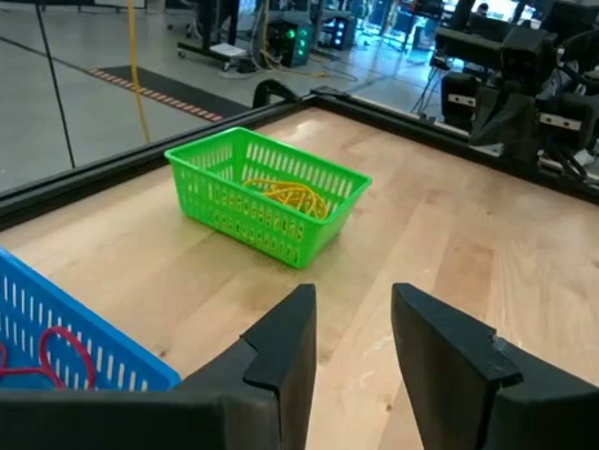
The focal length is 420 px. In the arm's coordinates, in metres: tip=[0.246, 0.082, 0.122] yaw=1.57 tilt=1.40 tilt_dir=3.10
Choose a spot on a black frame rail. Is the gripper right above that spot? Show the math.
Black frame rail: at (8, 208)
Spot straight below the gripper: below the image
Error right in the image ≈ -0.218 m
Error up in the image ≈ 0.190 m
Image right, in the arm's axes = (cos(yaw), sin(yaw)) = (cos(1.57), sin(1.57)) = (0.001, 1.000)
Image up, in the arm's axes = (-sin(yaw), cos(yaw)) = (-1.000, 0.001)
Move = error right · image right + error up · image up = -0.218 · (0.001, 1.000) + 0.190 · (-1.000, 0.001) = (-0.190, -0.218) m
New position = tip + move = (0.246, 0.082) + (-0.190, -0.218) = (0.056, -0.136) m
Distance to move = √((-0.190)² + (-0.218)²) = 0.289 m
Lined up (within 0.02 m)? 0.289 ≥ 0.02, so no
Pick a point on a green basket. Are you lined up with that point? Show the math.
Green basket: at (235, 156)
Spot straight below the gripper: below the image
Error right in the image ≈ -0.073 m
Error up in the image ≈ 0.322 m
Image right, in the arm's axes = (cos(yaw), sin(yaw)) = (cos(1.57), sin(1.57)) = (0.001, 1.000)
Image up, in the arm's axes = (-sin(yaw), cos(yaw)) = (-1.000, 0.001)
Move = error right · image right + error up · image up = -0.073 · (0.001, 1.000) + 0.322 · (-1.000, 0.001) = (-0.322, -0.073) m
New position = tip + move = (0.246, 0.082) + (-0.322, -0.073) = (-0.076, 0.009) m
Distance to move = √((-0.322)² + (-0.073)²) = 0.330 m
Lined up (within 0.02 m)? 0.330 ≥ 0.02, so no
